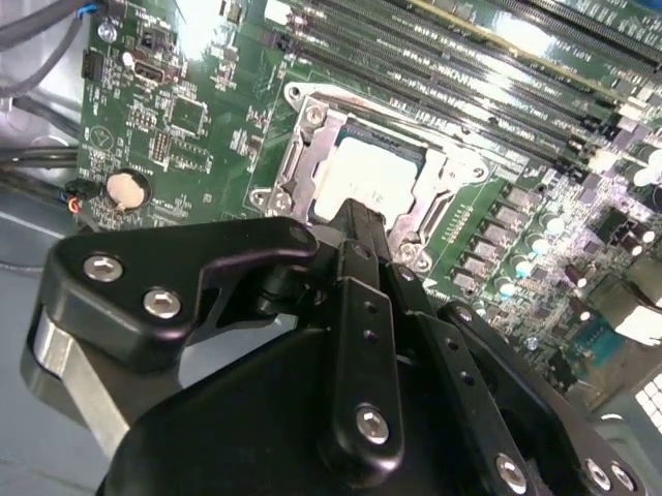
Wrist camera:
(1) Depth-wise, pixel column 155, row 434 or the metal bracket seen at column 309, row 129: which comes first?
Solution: pixel column 155, row 434
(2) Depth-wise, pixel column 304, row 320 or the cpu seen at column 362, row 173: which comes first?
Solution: pixel column 304, row 320
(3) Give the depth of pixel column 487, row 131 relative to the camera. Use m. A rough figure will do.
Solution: 0.19 m
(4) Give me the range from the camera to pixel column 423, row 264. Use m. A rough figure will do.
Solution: 0.22 m
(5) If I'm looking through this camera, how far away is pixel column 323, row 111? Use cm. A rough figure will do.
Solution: 19 cm
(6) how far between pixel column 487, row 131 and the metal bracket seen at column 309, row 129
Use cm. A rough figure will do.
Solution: 8 cm
